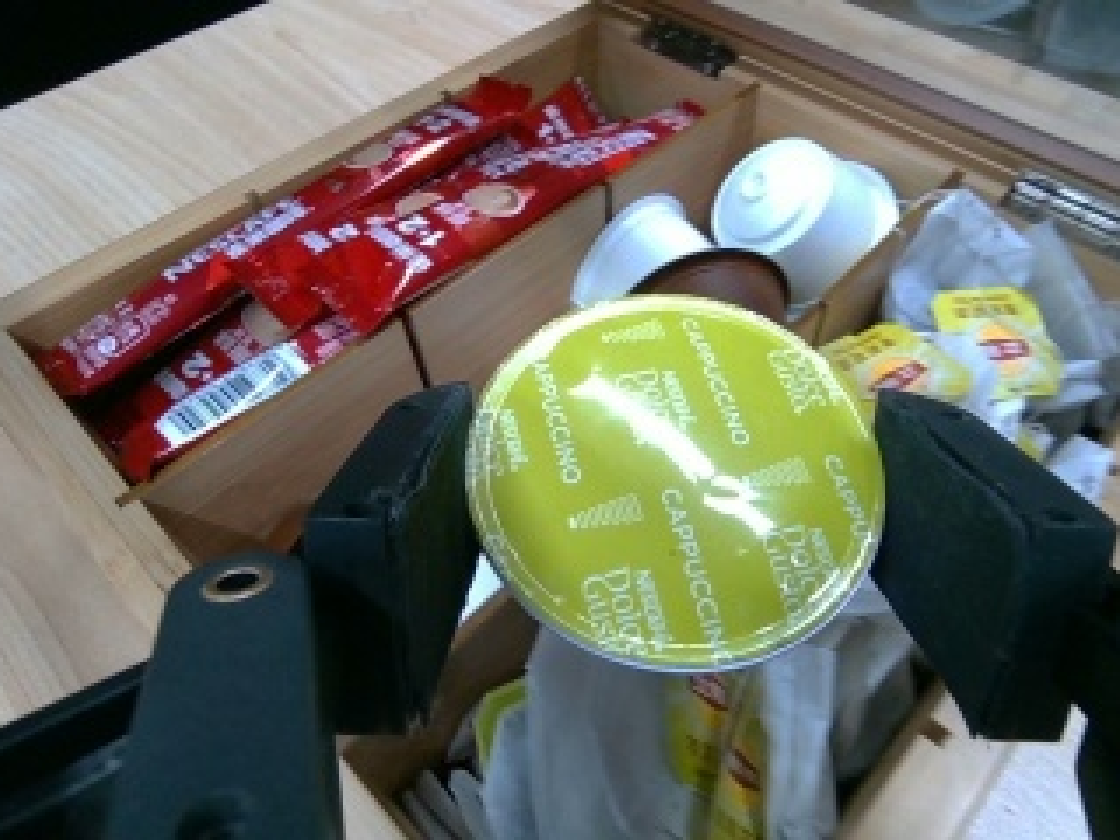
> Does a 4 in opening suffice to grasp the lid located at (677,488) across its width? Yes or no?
Yes
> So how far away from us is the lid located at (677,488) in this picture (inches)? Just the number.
3.2
